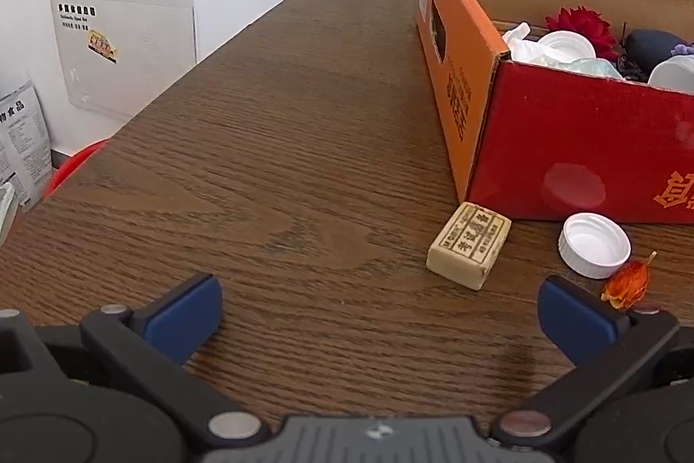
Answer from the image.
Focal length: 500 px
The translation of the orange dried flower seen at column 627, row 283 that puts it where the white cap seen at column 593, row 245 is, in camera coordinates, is 1 cm to the left, 1 cm up and 2 cm forward.
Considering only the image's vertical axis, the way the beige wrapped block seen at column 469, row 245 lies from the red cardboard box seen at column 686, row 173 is down.
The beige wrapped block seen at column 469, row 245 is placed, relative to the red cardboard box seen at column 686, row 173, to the left in this shot.
